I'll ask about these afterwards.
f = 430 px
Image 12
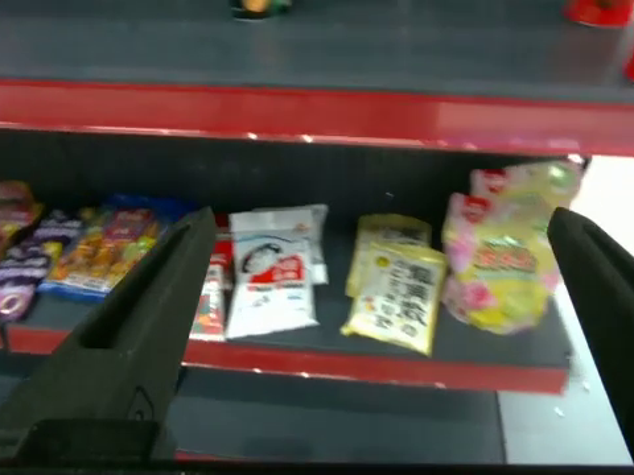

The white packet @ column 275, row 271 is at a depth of 72 cm.
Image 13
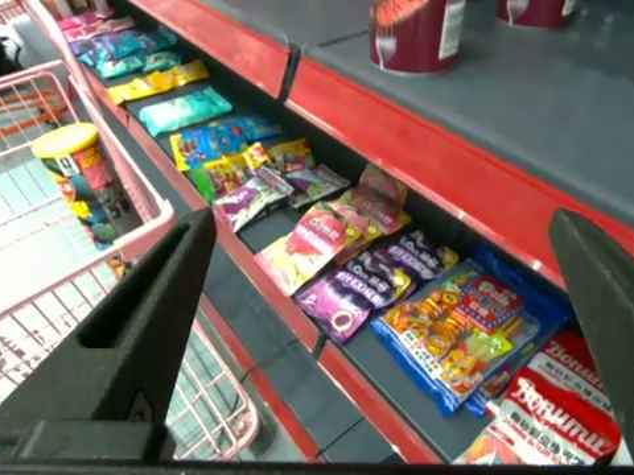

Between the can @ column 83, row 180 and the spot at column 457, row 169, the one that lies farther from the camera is the can @ column 83, row 180.
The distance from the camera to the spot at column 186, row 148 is 98 cm.
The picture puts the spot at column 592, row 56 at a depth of 33 cm.
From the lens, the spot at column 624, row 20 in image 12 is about 41 cm away.
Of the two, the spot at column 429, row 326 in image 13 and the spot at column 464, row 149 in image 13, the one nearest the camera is the spot at column 464, row 149 in image 13.
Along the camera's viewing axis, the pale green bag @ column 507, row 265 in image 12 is 59 cm out.
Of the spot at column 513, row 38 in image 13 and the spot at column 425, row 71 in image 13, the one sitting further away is the spot at column 513, row 38 in image 13.
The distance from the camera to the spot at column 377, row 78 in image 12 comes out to 34 cm.
